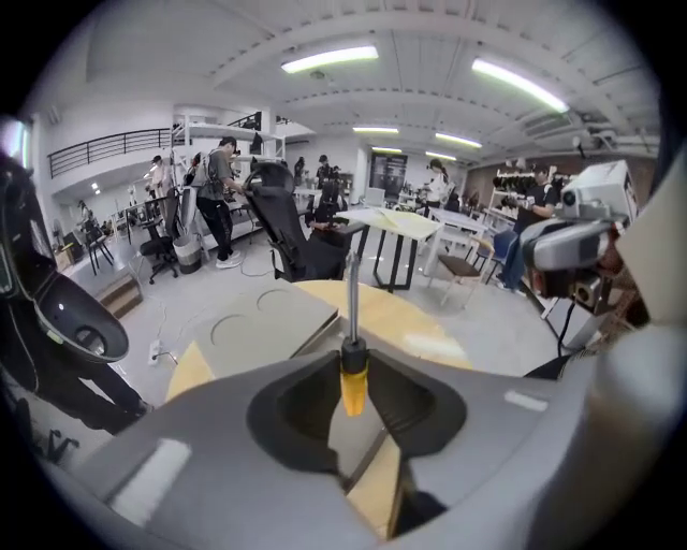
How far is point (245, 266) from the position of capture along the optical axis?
75.71 inches

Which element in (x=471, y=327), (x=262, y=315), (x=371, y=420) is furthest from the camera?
(x=471, y=327)

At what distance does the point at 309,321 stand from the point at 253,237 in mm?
2995

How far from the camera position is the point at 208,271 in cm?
174.3

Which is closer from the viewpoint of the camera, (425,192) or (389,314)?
(389,314)

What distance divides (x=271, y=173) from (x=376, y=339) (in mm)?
858

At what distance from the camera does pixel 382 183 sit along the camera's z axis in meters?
4.920

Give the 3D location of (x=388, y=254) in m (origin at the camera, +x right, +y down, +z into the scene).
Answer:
(0.678, -0.310, 2.527)

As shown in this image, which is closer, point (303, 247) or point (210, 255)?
point (303, 247)

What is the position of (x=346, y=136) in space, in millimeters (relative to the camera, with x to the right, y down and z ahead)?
(21, -4189, 4108)

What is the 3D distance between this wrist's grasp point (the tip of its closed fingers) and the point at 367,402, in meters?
0.160

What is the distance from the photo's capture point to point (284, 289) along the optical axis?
37.3cm

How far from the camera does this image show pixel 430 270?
2.046m

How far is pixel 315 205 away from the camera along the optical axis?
1.781 m

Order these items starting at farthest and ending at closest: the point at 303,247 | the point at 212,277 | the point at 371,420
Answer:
the point at 212,277 > the point at 303,247 > the point at 371,420

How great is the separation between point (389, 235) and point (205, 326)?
3.422 metres

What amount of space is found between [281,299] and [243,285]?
5.333 ft

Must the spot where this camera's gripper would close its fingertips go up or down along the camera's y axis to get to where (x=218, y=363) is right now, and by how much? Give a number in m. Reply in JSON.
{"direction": "down", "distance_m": 0.088}

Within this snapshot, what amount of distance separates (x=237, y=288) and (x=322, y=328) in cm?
169.6

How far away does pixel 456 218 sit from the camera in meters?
1.693

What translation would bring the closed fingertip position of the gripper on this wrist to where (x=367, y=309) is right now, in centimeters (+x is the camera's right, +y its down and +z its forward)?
(4.9, 4.1, 30.2)

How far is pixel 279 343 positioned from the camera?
250mm

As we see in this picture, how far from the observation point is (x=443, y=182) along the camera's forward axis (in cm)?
233.5

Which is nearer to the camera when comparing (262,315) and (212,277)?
(262,315)

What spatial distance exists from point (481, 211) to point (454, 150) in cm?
222.9

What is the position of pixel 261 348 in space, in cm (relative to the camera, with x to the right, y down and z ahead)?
(-13.8, 12.4, 23.6)

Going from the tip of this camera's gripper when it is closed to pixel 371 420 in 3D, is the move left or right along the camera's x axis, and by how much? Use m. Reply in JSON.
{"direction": "right", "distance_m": 0.027}
